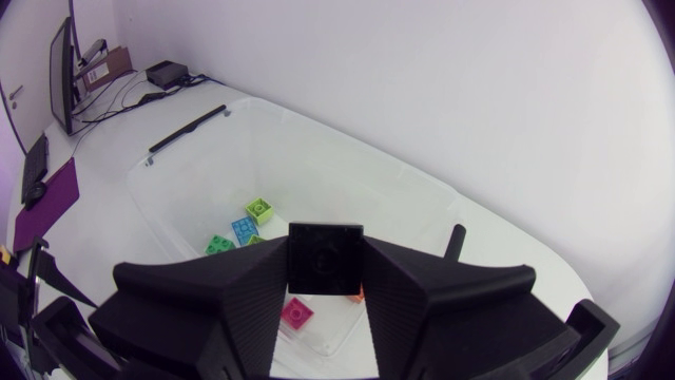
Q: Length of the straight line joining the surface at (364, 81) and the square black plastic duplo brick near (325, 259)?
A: 17.0 inches
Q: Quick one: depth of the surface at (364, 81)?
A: 17.8 inches
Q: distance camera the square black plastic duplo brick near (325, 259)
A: 3.7 inches
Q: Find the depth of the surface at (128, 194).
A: 14.3 inches
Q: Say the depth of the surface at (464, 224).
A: 15.3 inches
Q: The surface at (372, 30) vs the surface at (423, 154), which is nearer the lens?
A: The surface at (372, 30)
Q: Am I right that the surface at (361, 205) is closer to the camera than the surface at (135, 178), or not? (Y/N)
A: N
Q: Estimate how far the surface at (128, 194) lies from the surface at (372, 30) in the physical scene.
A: 22.8 inches
